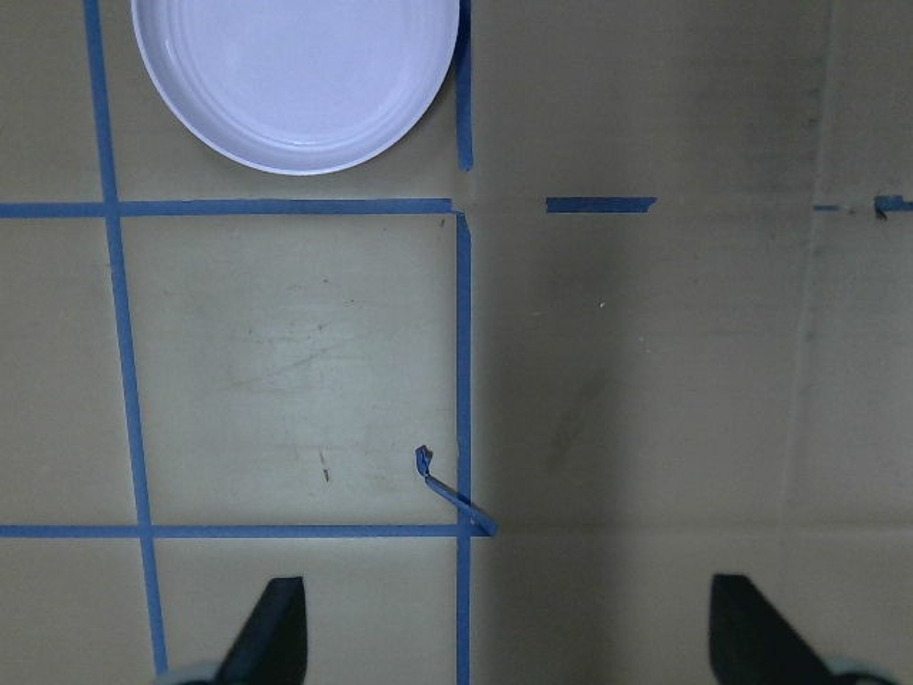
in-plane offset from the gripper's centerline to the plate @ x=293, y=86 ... Left by 12 centimeters and up by 20 centimeters
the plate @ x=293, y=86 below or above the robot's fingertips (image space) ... Above
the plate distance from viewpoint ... 43 centimeters
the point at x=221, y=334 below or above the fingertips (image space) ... Above
